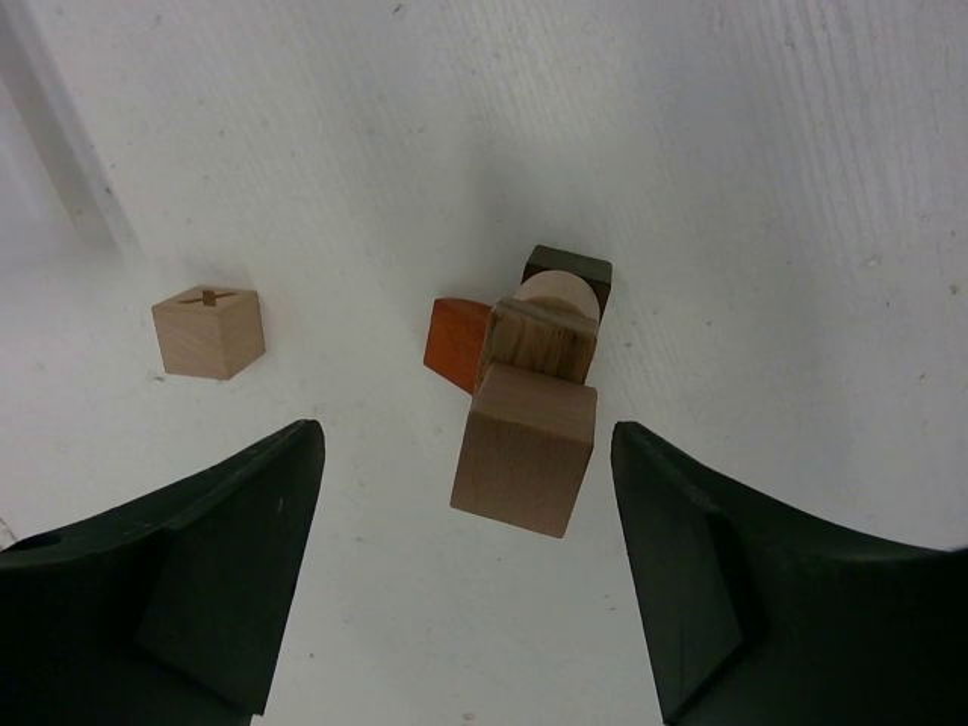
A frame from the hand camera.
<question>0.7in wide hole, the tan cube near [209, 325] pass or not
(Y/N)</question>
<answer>N.</answer>
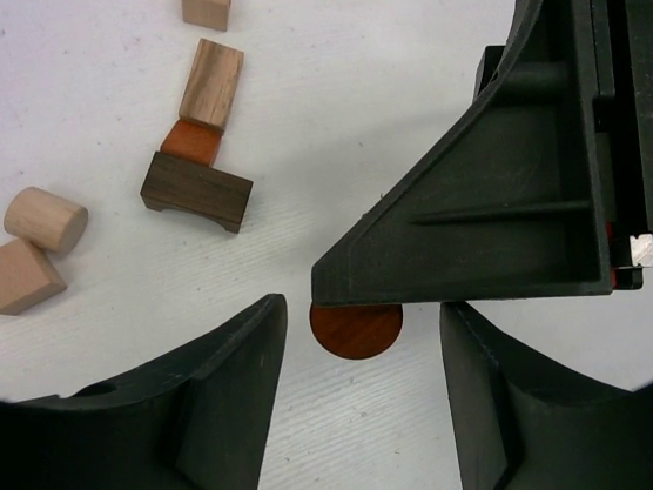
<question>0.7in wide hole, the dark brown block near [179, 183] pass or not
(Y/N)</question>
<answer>N.</answer>
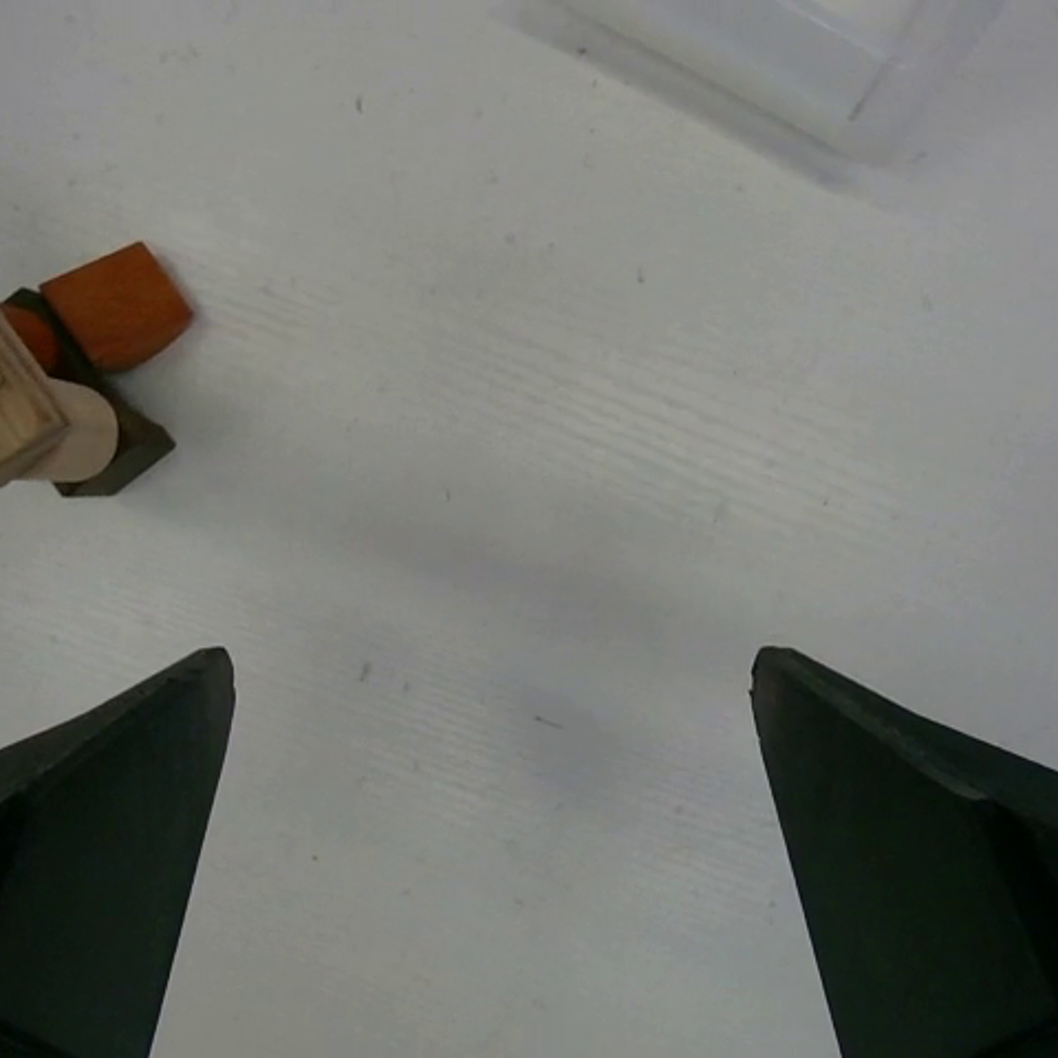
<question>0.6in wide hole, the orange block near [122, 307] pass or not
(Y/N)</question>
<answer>N.</answer>
